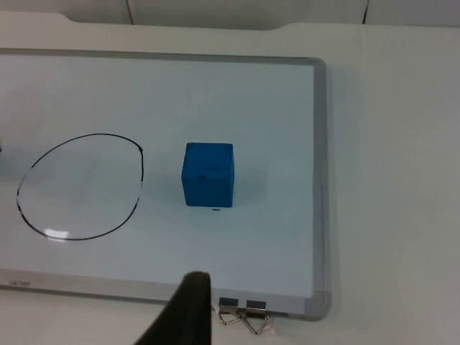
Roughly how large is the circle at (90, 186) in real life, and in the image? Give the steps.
Actual size ≈ 14.2 cm
Edge pixels: (18, 186), (141, 186)
Size in pixels = 141 - 18 = 123 px
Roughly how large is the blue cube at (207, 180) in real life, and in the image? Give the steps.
Actual size ≈ 6.6 cm
Edge pixels: (206, 206), (209, 143)
Size in pixels = √((209 - 206)² + (206 - 143)²) = 63 px
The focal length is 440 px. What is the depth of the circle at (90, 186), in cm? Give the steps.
Distance from the camera = focal length × actual size / size in pixels = 440 × 14.2 / 123 = 50.8 cm
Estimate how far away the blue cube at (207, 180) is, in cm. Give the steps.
Distance from the camera = focal length × actual size / size in pixels = 440 × 6.6 / 63 = 46.1 cm
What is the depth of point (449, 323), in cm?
37.4
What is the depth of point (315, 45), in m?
0.654
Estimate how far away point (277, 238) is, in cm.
43.4
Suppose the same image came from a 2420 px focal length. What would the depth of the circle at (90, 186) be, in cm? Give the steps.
Distance from the camera = focal length × actual size / size in pixels = 2420 × 14.2 / 123 = 279.4 cm
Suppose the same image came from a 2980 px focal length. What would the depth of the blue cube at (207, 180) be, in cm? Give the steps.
Distance from the camera = focal length × actual size / size in pixels = 2980 × 6.6 / 63 = 312.2 cm
